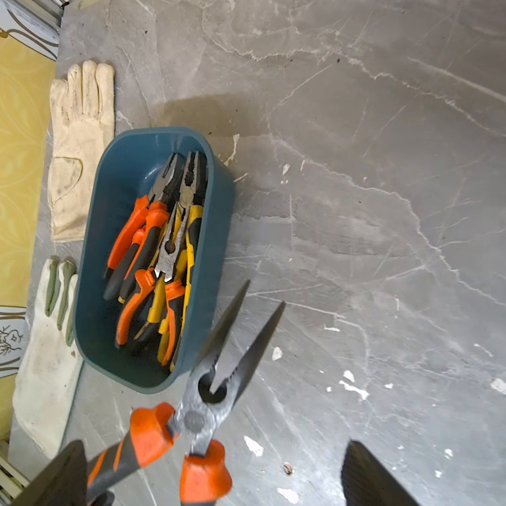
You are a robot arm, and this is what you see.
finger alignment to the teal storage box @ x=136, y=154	8.1 centimeters to the left, then 2.8 centimeters up
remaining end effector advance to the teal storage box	32.3 centimeters
